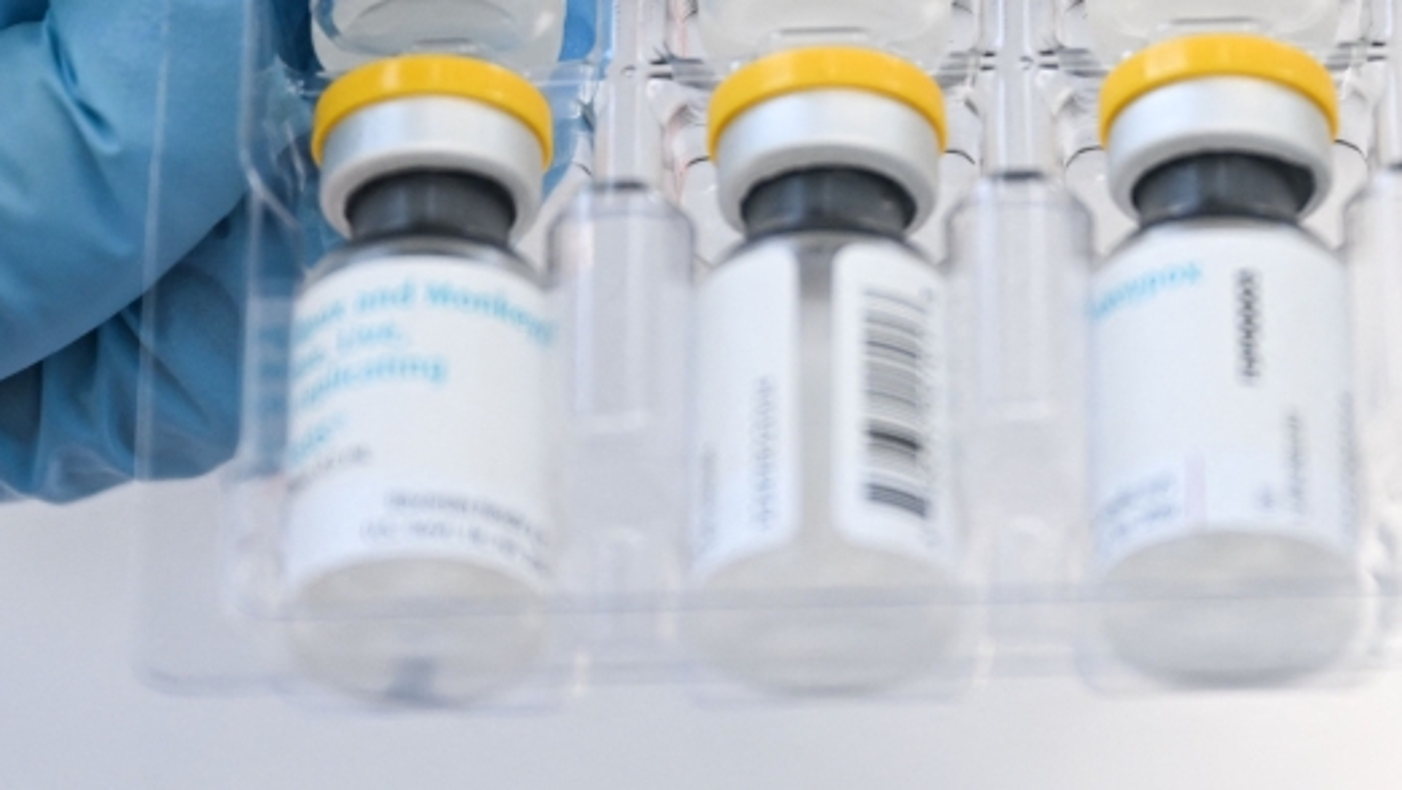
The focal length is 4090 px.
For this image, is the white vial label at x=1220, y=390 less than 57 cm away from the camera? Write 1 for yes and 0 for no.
1
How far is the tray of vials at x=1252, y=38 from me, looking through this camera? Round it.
24 cm
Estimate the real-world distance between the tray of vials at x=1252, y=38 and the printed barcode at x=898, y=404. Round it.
3 cm
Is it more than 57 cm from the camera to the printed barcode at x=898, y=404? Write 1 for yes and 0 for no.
0
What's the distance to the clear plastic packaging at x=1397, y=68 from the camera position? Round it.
26 cm
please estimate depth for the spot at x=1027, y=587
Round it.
24 cm
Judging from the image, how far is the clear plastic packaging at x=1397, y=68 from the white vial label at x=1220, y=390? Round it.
4 cm
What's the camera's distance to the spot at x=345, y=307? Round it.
24 cm
